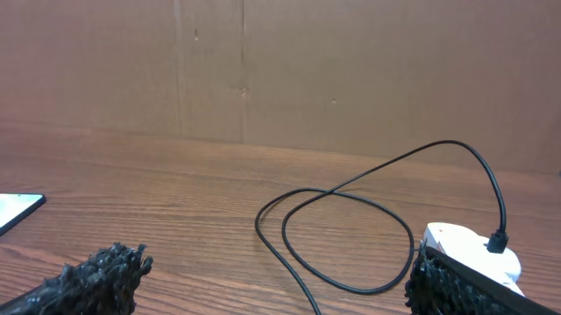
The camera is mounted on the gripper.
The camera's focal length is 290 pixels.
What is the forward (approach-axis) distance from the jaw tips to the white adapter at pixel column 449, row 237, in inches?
6.9 inches

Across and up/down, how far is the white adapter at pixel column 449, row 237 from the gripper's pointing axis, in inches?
right: 7.3 inches, down: 5.5 inches

